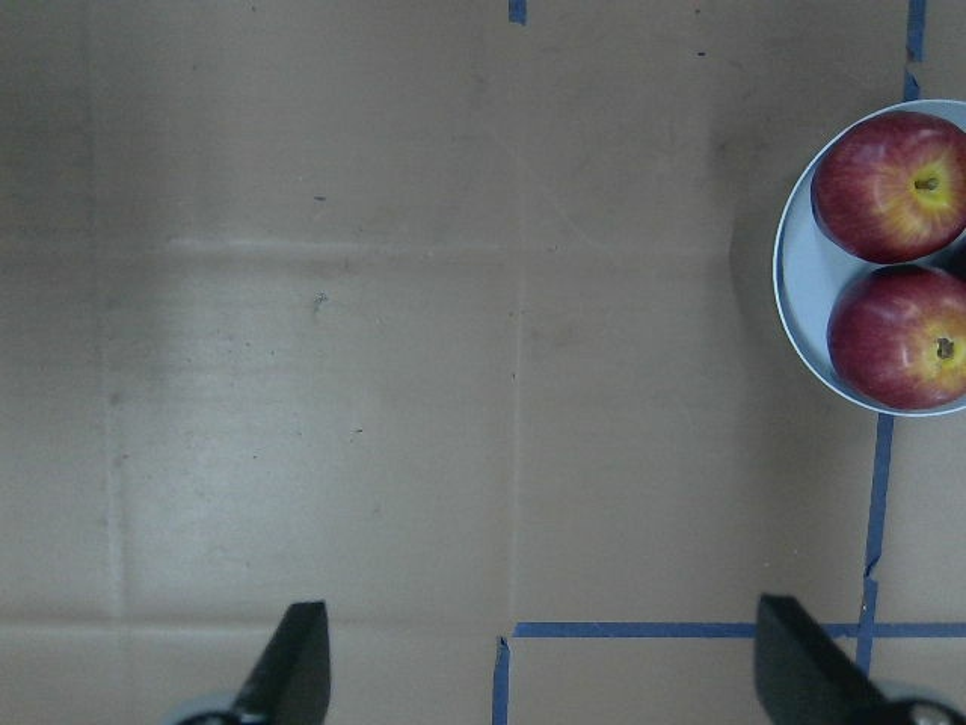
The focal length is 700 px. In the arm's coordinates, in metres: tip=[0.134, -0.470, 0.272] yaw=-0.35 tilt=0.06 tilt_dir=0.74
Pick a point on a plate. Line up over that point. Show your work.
Plate: pixel (800, 287)
Spot straight below the gripper: (498, 435)
Error right in the image ~ 0.182 m
Error up in the image ~ 0.085 m
Image right, in the arm's axes = (cos(yaw), sin(yaw)) = (cos(-0.35), sin(-0.35)) = (0.939, -0.343)
Image up, in the arm's axes = (-sin(yaw), cos(yaw)) = (0.343, 0.939)
Move = error right * image right + error up * image up = 0.182 * (0.939, -0.343) + 0.085 * (0.343, 0.939) = (0.200, 0.017) m
New position = tip + move = (0.134, -0.470) + (0.200, 0.017) = (0.334, -0.453) m
Distance to move = sqrt(0.200**2 + 0.017**2) = 0.201 m
Already lined up (within 0.02 m)? 0.201 >= 0.02, so no
